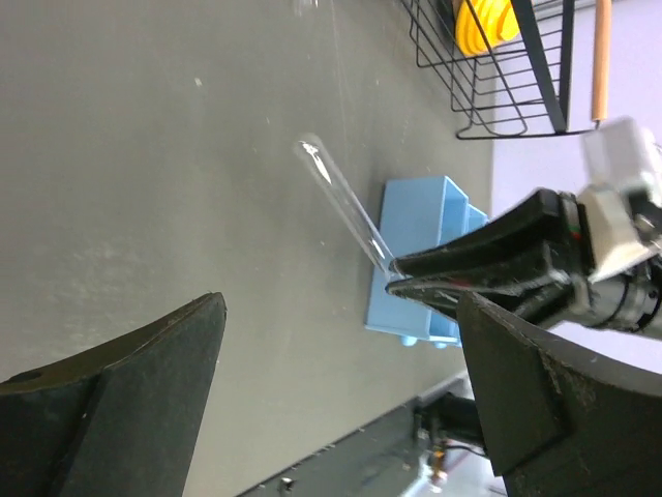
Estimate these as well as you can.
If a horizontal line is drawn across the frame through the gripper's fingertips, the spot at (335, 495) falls below it.
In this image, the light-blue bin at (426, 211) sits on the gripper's right.
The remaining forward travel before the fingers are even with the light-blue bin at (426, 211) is 217 millimeters.
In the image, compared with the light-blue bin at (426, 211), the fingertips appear lower.
